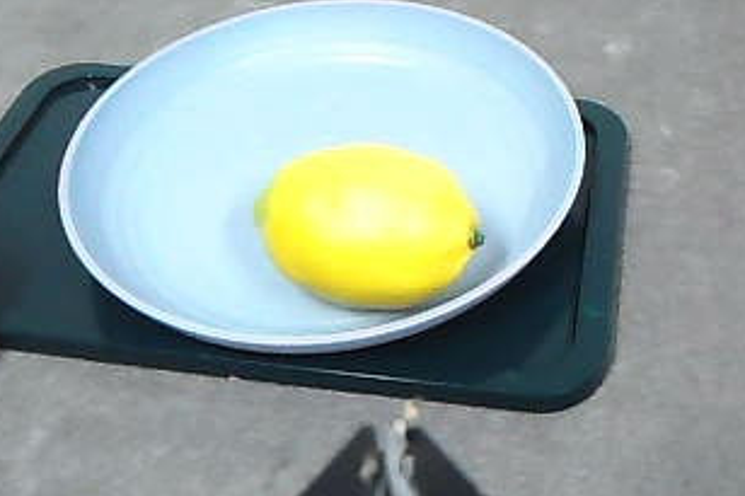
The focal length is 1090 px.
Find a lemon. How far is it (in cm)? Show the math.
Location: (371, 226)
Edges: (260, 227), (480, 227)
Size in the image = 480 - 260 = 220 px
True size ≈ 7.3 cm
Depth = focal length × true size / size in the image = 1090 × 7.3 / 220 = 36.2 cm
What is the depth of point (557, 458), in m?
0.342
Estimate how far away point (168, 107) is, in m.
0.451
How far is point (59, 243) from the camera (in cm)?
42.1
